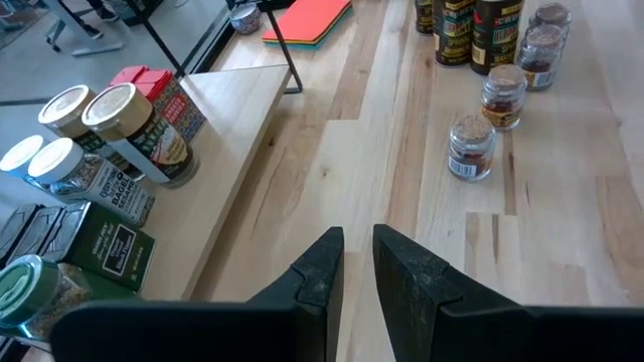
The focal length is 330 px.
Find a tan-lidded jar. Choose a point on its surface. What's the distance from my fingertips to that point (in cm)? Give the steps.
Where the fingertips would meet: at (354, 240), depth ≈ 11.0 cm
Tan-lidded jar: at (122, 117), depth ≈ 29.7 cm
Ahead = object depth - fingertip depth = 29.7 - 11.0 = 18.7 cm
Right of the fingertips ≈ -19.5 cm
Down from the fingertips ≈ -8.0 cm
Distance = sqrt(ahead^2 + right^2 + down^2) = sqrt(18.7^2 + (-19.5)^2 + (-8.0)^2) = 28.2 cm
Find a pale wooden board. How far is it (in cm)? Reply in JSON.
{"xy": [235, 96], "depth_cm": 45.4}
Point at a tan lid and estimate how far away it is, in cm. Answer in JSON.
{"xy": [61, 111], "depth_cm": 33.1}
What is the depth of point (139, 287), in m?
0.31
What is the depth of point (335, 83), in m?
0.48
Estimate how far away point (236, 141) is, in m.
0.40
